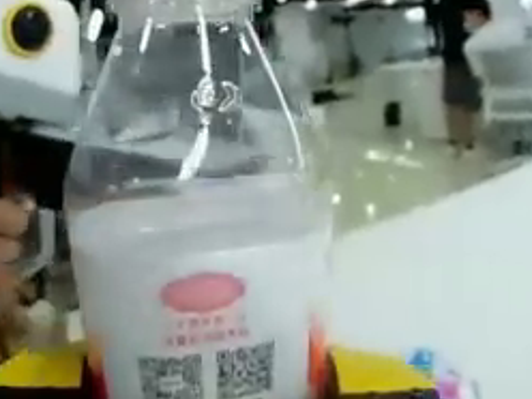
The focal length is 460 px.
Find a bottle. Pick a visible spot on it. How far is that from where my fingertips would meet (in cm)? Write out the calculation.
Where the fingertips would meet: pixel (246, 335), depth ≈ 12.8 cm
Bottle: pixel (202, 224), depth ≈ 7.8 cm
Forward = object depth - fingertip depth = 7.8 - 12.8 = -5.0 cm
Right of the fingertips ≈ -1.2 cm
Down from the fingertips ≈ -4.3 cm
Straight-line distance = √(forward² + right² + down²) = √((-5.0)² + (-1.2)² + (-4.3)²) = 6.7 cm
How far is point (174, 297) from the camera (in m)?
0.07
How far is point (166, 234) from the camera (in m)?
0.08
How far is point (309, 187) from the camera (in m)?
0.09
